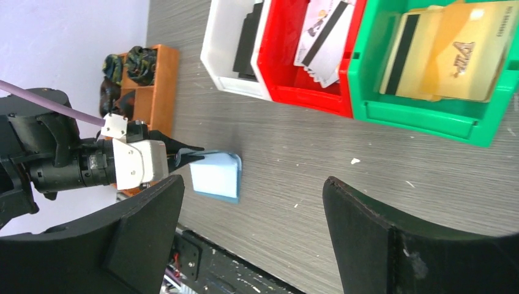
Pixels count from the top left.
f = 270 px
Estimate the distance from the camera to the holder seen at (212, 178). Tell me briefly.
It's about 48 centimeters away.
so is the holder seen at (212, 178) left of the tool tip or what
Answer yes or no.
yes
